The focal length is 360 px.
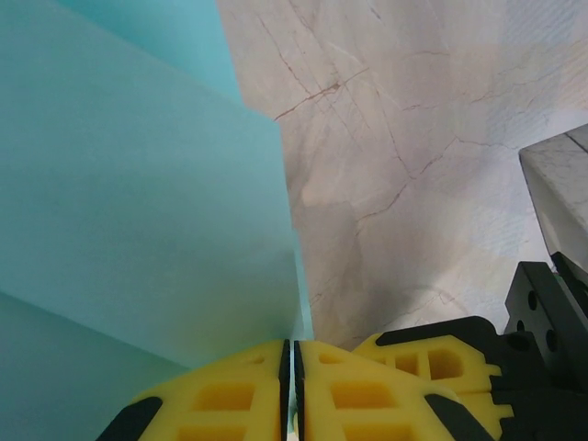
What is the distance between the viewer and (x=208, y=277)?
0.073 meters

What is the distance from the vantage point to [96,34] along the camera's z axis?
0.049 meters

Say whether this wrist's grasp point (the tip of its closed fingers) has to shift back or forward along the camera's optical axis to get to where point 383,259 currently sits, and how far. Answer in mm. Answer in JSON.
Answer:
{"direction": "forward", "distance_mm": 46}

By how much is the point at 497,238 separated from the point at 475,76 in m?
0.134

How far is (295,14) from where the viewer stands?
78mm

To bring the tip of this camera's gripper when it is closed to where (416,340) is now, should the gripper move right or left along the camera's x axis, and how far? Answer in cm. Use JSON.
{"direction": "right", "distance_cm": 4.3}

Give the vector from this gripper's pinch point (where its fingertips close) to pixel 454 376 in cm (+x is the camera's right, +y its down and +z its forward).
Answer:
(5.1, 1.4, 2.0)

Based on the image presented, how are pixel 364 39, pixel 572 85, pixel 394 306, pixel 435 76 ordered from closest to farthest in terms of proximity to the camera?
pixel 364 39 < pixel 435 76 < pixel 394 306 < pixel 572 85

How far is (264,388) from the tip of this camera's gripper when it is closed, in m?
0.028

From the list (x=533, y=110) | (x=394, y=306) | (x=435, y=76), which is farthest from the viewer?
(x=533, y=110)

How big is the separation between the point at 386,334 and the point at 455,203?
0.079 meters

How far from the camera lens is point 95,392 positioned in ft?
0.229

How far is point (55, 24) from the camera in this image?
0.152 feet

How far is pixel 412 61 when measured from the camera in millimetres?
114

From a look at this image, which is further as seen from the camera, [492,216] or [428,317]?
[492,216]

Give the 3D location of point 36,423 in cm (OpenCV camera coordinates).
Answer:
(-4.6, 3.7, 6.5)

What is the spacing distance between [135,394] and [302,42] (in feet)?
0.277

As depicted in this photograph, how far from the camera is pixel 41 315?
59 mm

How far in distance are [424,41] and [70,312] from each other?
12.2cm

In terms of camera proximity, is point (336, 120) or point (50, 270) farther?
point (336, 120)

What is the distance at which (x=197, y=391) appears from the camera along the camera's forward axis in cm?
6.6

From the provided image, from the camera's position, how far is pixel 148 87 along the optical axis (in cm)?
5.5

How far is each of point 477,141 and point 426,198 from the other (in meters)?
0.047

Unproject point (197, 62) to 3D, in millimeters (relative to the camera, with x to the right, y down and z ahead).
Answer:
(-16, -29, 65)

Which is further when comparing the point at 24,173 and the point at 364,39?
the point at 364,39

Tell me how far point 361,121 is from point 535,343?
0.284 feet

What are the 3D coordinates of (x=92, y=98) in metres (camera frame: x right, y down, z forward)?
(-0.028, -0.017, 0.051)
